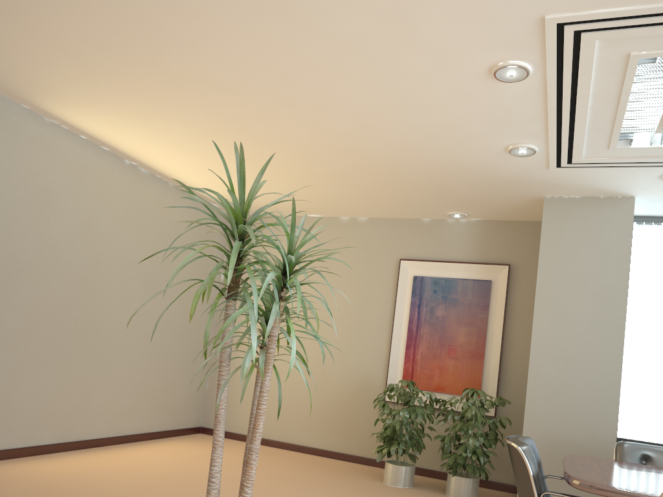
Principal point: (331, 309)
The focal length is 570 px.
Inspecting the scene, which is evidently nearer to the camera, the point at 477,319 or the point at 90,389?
the point at 90,389

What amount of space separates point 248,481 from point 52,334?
12.8ft

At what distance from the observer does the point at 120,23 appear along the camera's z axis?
3395mm

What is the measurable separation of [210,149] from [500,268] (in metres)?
3.43

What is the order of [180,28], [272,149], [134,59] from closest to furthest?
[180,28]
[134,59]
[272,149]

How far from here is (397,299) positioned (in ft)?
22.7

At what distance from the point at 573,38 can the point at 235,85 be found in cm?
220

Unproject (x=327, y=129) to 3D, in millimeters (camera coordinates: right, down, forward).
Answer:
(-34, -1448, 4606)

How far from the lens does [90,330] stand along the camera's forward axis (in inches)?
228

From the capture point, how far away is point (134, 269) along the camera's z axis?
20.7 ft

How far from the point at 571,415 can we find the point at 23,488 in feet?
15.1

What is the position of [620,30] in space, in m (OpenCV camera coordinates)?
(1.45, -1.40, 2.87)

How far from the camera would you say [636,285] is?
5.89 meters

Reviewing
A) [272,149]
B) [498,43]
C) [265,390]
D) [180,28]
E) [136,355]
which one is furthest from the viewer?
[136,355]

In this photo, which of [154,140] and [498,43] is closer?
[498,43]

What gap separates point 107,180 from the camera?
584 centimetres

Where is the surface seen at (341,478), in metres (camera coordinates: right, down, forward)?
(0.10, 1.75, 5.91)

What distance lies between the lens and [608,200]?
5368 millimetres

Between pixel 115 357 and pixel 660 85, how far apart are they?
5.42 m

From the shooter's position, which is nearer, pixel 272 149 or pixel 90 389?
pixel 272 149

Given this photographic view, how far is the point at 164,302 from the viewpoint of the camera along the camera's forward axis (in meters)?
6.84

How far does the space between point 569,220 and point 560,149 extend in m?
1.24

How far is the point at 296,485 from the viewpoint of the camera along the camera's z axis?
211 inches
